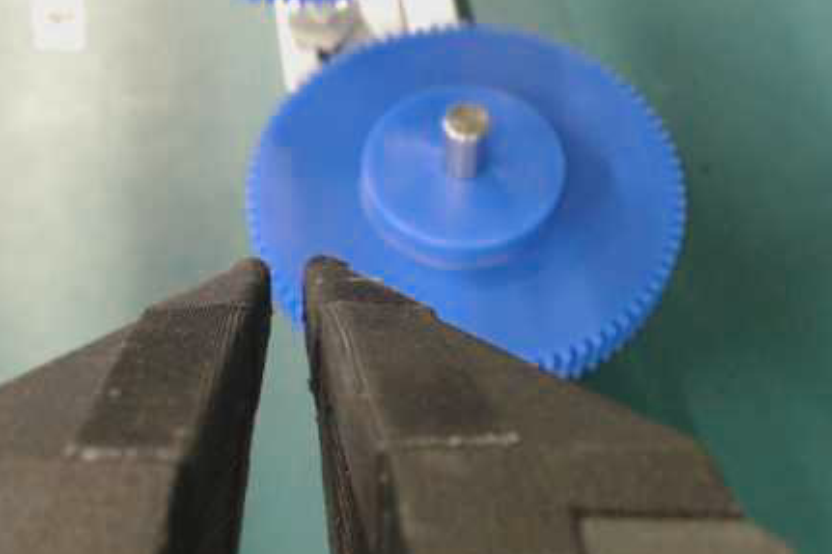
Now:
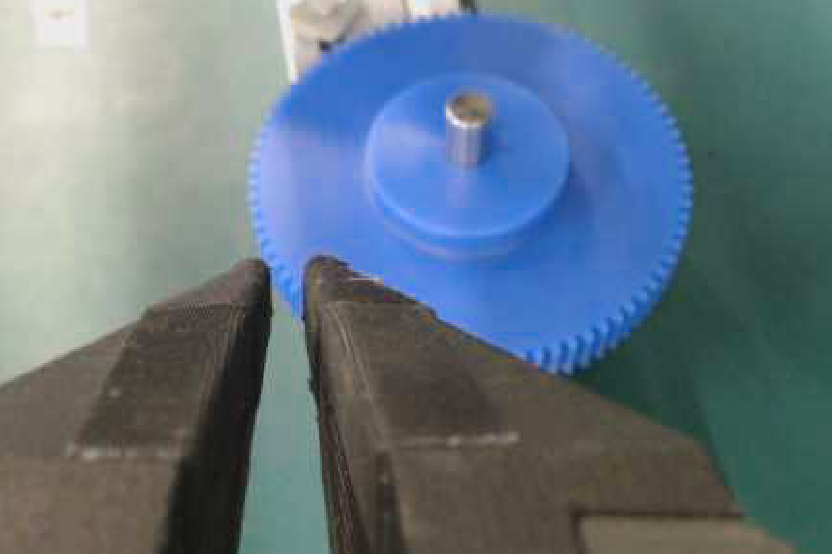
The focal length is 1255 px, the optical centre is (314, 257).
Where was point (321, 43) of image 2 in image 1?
[319, 51]
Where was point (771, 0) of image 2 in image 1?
[765, 16]
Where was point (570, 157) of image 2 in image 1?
[566, 170]
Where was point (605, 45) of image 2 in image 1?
[600, 57]
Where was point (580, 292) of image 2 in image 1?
[574, 304]
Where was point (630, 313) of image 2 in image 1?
[623, 326]
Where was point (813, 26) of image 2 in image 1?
[806, 41]
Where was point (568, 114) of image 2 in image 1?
[564, 127]
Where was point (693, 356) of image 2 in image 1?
[685, 367]
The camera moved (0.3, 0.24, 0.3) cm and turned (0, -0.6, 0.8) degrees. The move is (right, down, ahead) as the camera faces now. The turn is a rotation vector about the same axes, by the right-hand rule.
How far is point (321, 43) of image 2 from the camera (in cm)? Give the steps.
Same point in image 1: (319, 51)
Lens distortion: small
Corrected for the turn = (319, 51) rotated by (0, 0.6, -0.8) degrees = (329, 51)
Parallax in x = 329 − 321 = 8 px, too small to triangulate
Estimated depth ≈ 41.1 cm
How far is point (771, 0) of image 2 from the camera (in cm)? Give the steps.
Same point in image 1: (765, 16)
Lens distortion: small
Corrected for the turn = (765, 16) rotated by (0, 0.6, -0.8) degrees = (776, 9)
Parallax in y = 9 − 0 = 9 px, too small to triangulate
Estimated depth ≈ 43.6 cm
